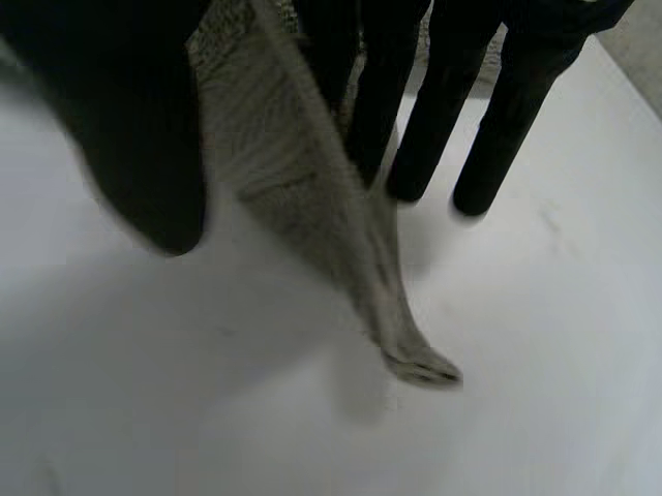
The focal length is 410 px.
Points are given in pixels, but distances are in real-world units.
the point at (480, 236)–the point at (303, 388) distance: 12.7 cm.
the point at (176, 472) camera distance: 10.6 cm.
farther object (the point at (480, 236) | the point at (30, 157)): The point at (480, 236).
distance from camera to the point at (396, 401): 14.6 cm.
